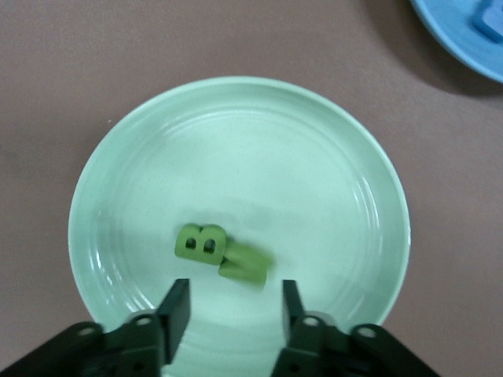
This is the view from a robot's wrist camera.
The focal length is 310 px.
**Question:** Project the fingertip-to-blue plate at (464,39) vector onto the approach axis: how long is it? Use inches.
**Answer:** 0.6 in.

**Question:** How far should I advance the hand so its fingertips are level with the pale green plate at (275,157)?
Options: 0.6 in | 1.1 in
**Answer:** 1.1 in

**Question:** How far do I need to slide sideways to line up with the pale green plate at (275,157)?
Options: left: 0.9 in | right: 0.9 in
**Answer:** right: 0.9 in

**Question:** Does the blue plate at (464,39) lie on the left-hand or right-hand side of the gripper?
Options: left | right
**Answer:** right

**Question:** What vertical offset, in the gripper frame, lies between the pale green plate at (275,157) and the gripper's approach axis?
Options: up: 3.2 in | down: 3.2 in
**Answer:** up: 3.2 in

